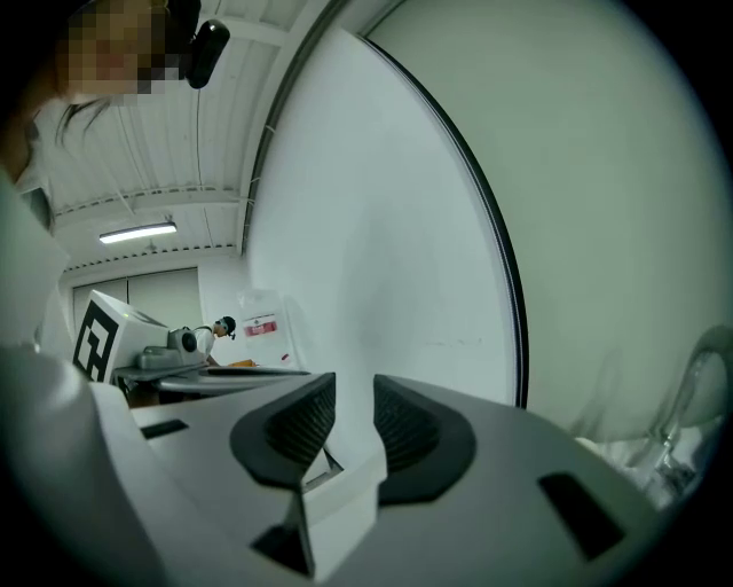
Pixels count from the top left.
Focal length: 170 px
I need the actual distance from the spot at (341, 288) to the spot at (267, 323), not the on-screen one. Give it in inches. ~24.2 in.
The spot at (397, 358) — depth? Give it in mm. ~397 mm.
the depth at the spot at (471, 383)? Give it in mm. ~267 mm.
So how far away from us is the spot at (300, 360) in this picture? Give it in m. ~0.946 m.
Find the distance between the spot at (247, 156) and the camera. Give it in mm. ~1168 mm.
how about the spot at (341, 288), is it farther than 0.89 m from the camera No.
